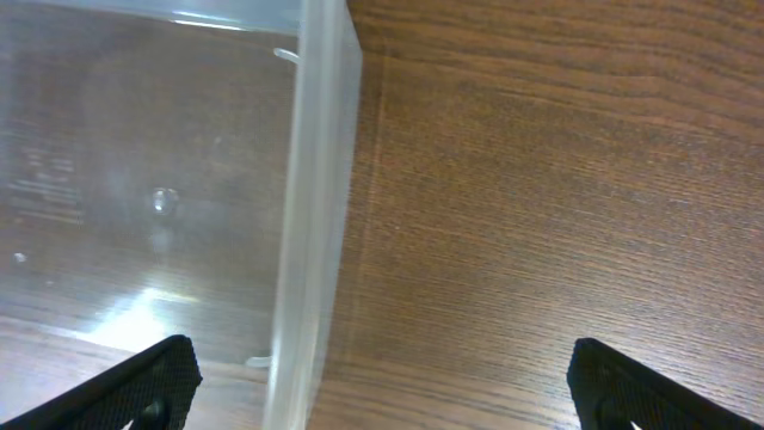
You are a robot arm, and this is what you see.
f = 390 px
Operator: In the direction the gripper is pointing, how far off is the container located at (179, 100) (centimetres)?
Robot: 11.1 cm
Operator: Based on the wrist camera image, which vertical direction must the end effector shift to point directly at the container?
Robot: up
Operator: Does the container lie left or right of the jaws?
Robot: left
